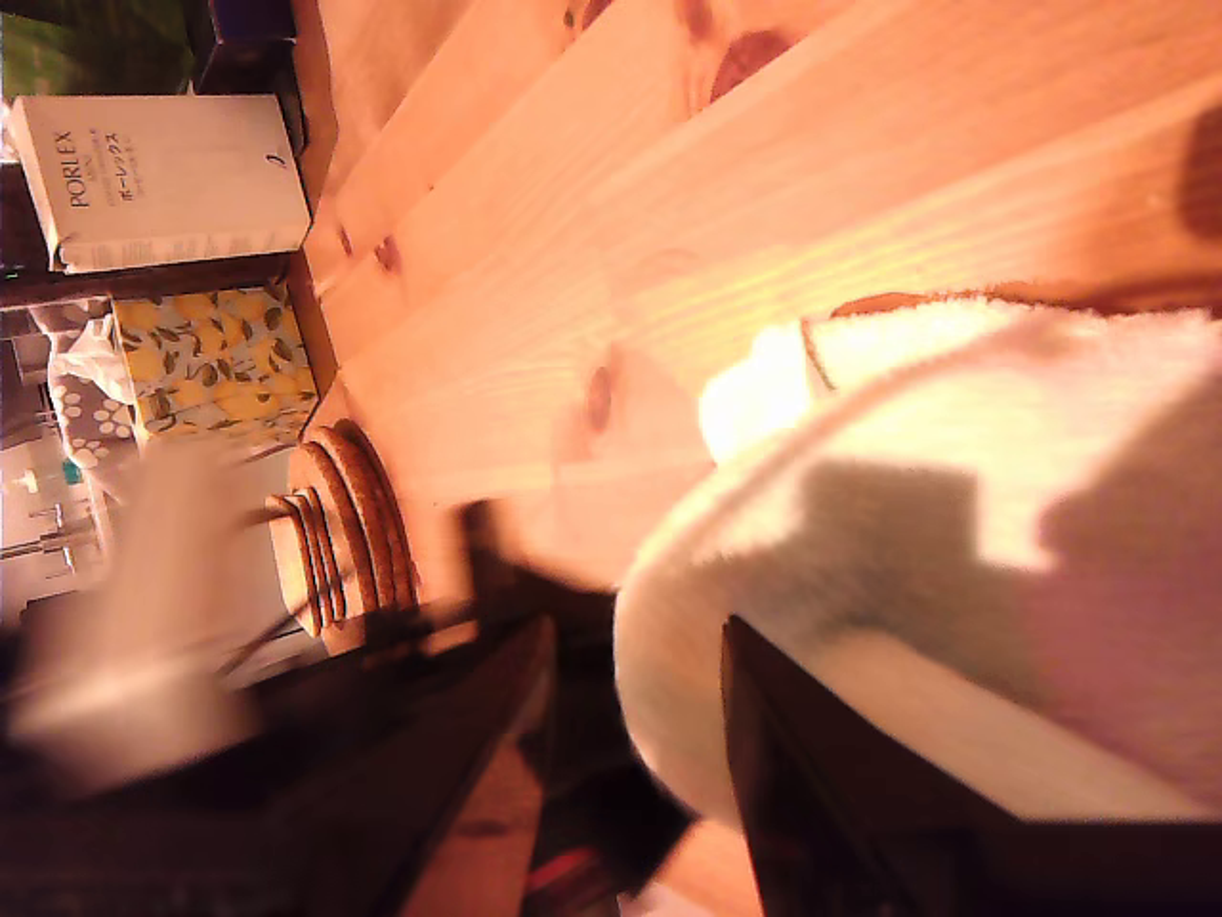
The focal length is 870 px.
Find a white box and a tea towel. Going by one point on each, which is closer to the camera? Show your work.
White box: pixel (163, 176), depth ≈ 56.7 cm
Tea towel: pixel (955, 518), depth ≈ 19.6 cm
Compare the depths: 19.6 < 56.7
Answer: tea towel
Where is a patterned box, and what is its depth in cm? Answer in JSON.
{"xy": [201, 365], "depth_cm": 65.7}
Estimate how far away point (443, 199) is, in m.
0.419
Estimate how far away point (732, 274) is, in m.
0.253
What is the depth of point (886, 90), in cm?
19.7
